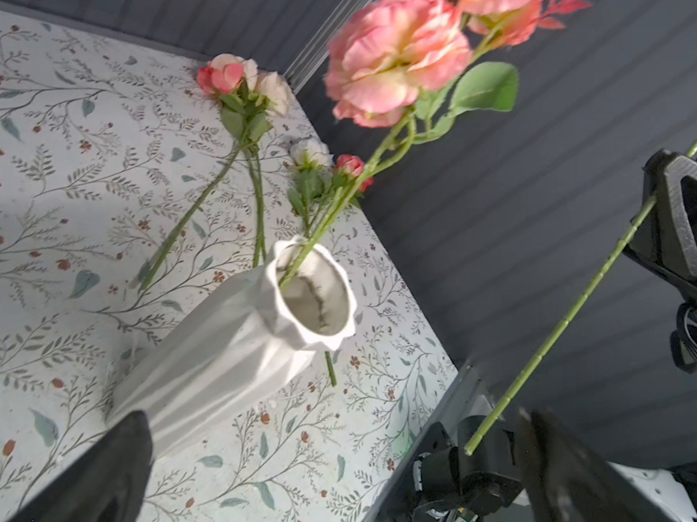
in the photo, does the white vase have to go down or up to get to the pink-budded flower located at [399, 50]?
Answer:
up
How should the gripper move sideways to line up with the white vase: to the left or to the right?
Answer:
left
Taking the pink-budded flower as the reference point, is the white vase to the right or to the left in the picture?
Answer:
left
